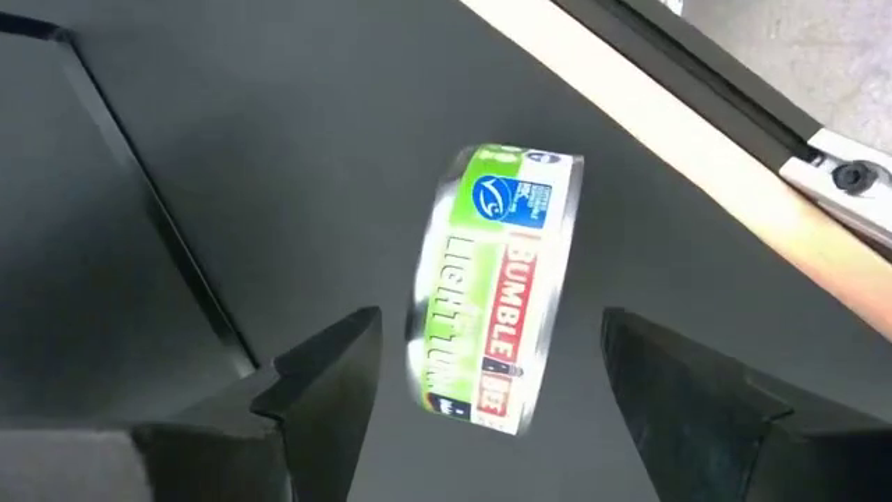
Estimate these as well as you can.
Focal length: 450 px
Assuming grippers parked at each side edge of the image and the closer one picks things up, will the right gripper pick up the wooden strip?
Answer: Yes.
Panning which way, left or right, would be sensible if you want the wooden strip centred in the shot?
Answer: Right.
